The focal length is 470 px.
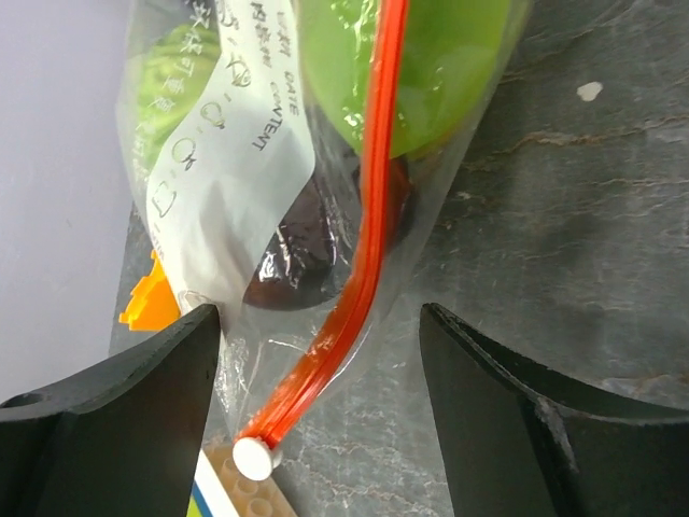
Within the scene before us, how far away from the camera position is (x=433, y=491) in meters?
0.185

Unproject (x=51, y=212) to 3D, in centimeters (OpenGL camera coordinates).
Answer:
(-33.9, 5.3, -52.0)

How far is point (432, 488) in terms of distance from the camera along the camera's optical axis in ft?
0.608

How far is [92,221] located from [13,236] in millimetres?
83

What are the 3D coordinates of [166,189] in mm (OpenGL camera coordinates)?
(-58, 23, -149)

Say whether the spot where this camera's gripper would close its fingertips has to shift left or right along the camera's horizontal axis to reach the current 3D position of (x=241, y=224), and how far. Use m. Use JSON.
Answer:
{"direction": "left", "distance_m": 0.023}

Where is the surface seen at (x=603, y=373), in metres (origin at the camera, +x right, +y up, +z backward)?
(0.079, -0.035, -0.146)

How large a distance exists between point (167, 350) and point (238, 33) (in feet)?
0.318

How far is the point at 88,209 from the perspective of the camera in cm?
54.5

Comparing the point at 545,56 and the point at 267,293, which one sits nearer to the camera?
the point at 267,293

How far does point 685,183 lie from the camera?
13.6cm

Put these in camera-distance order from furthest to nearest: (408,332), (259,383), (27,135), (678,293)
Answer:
1. (27,135)
2. (408,332)
3. (259,383)
4. (678,293)

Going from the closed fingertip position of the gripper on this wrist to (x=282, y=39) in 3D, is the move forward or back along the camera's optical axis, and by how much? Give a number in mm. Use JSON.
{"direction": "back", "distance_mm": 22}

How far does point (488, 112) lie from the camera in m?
0.186

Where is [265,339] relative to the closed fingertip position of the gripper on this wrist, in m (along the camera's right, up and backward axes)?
(-0.018, -0.010, -0.004)

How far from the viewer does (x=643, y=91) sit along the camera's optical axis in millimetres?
147

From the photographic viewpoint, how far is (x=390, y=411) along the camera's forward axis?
205 millimetres

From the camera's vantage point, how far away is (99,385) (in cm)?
8.1

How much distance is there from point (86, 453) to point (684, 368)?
0.147 metres

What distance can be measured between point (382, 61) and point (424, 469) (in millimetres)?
156

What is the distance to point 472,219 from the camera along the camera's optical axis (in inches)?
7.34

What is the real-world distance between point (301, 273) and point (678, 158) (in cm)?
11.5

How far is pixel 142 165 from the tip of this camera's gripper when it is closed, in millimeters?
80

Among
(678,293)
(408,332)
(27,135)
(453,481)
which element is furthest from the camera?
(27,135)

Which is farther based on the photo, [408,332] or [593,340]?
[408,332]

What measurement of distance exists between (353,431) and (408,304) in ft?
0.222

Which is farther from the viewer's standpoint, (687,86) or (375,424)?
(375,424)
